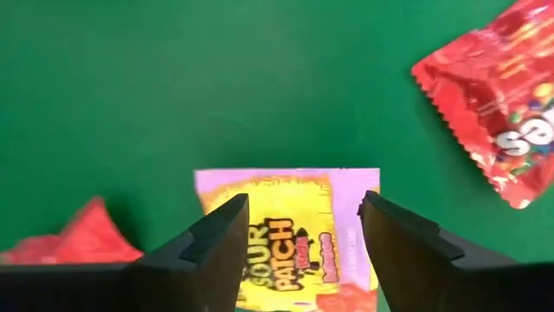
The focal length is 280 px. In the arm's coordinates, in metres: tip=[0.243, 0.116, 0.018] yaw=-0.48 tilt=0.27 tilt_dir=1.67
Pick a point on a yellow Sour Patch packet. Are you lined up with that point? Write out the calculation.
Yellow Sour Patch packet: at (290, 234)
Where the gripper would land: (311, 192)
Offset right in the image ≈ -0.009 m
Offset up in the image ≈ -0.019 m
Image right, in the arm's axes = (cos(yaw), sin(yaw)) = (cos(-0.48), sin(-0.48)) = (0.887, -0.462)
Image up, in the arm's axes = (-sin(yaw), cos(yaw)) = (0.462, 0.887)
Move = offset right × image right + offset up × image up = -0.009 × (0.887, -0.462) + (-0.019) × (0.462, 0.887) = (-0.017, -0.013) m
New position = tip + move = (0.243, 0.116) + (-0.017, -0.013) = (0.226, 0.103) m
Length of the move = √((-0.017)² + (-0.013)²) = 0.021 m
Lined up (within 0.02 m)? 0.021 ≥ 0.02, so no
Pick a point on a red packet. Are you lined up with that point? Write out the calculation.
Red packet: at (498, 113)
Where the gripper would land: (311, 192)
Offset right in the image ≈ 0.075 m
Offset up in the image ≈ 0.035 m
Image right, in the arm's axes = (cos(yaw), sin(yaw)) = (cos(-0.48), sin(-0.48)) = (0.887, -0.462)
Image up, in the arm's axes = (-sin(yaw), cos(yaw)) = (0.462, 0.887)
Move = offset right × image right + offset up × image up = 0.075 × (0.887, -0.462) + 0.035 × (0.462, 0.887) = (0.083, -0.004) m
New position = tip + move = (0.243, 0.116) + (0.083, -0.004) = (0.326, 0.112) m
Length of the move = √(0.083² + (-0.004)²) = 0.083 m
Lined up (within 0.02 m)? 0.083 ≥ 0.02, so no
